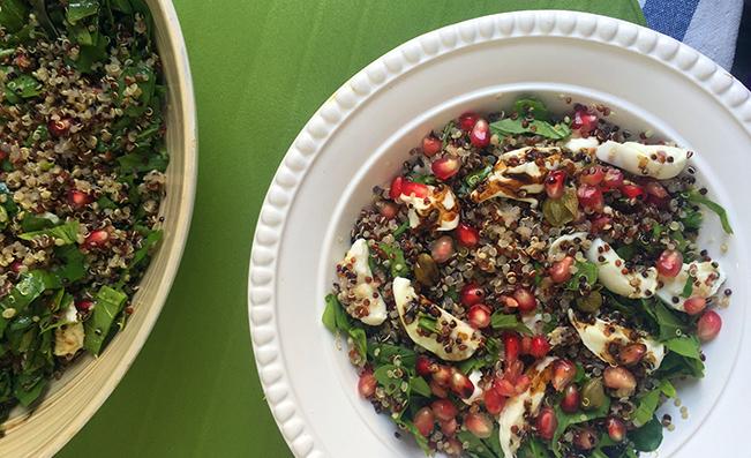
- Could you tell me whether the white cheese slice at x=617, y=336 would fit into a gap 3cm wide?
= yes
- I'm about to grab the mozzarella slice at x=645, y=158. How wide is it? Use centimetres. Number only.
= 1.4
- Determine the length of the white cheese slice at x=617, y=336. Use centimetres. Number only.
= 4.5
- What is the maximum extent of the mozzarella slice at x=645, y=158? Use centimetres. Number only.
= 4.0
